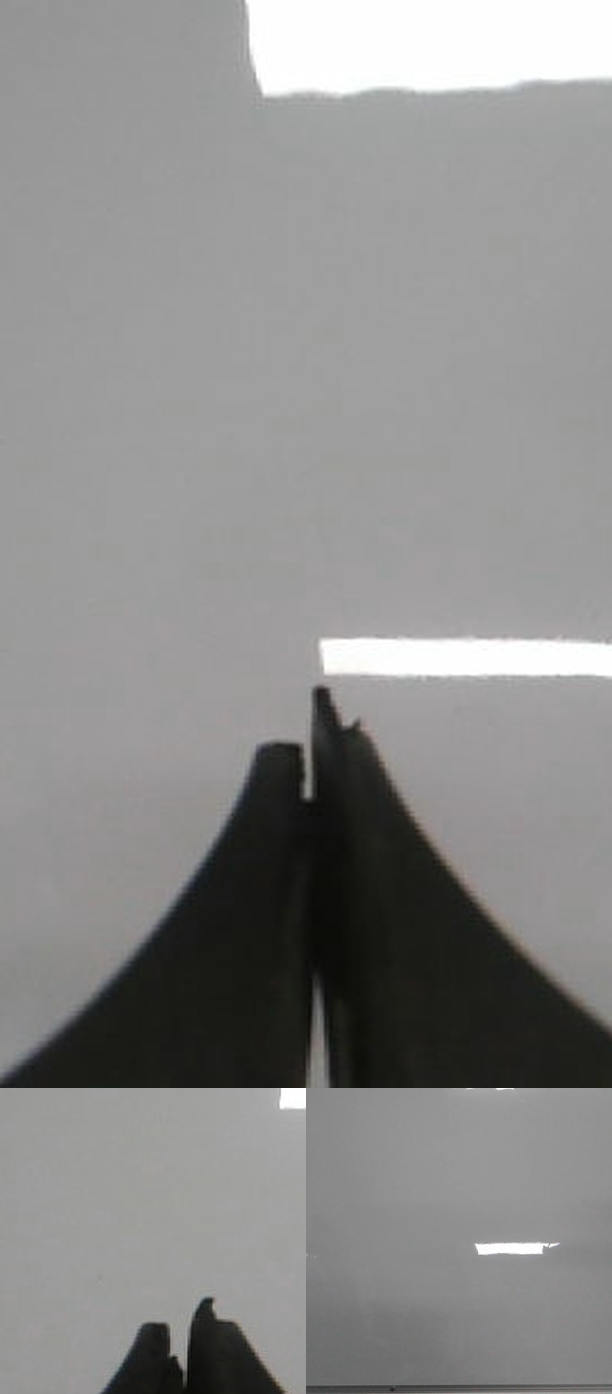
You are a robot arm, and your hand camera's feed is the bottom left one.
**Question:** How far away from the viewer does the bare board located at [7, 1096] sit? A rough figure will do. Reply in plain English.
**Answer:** Estimated at 0.45 m.

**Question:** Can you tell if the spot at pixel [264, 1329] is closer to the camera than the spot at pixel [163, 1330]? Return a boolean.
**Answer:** false

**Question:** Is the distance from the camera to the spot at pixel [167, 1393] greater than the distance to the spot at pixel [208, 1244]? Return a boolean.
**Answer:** false

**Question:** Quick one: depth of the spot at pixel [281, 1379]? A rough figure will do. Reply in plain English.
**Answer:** Roughly 0.40 m from the viewpoint.

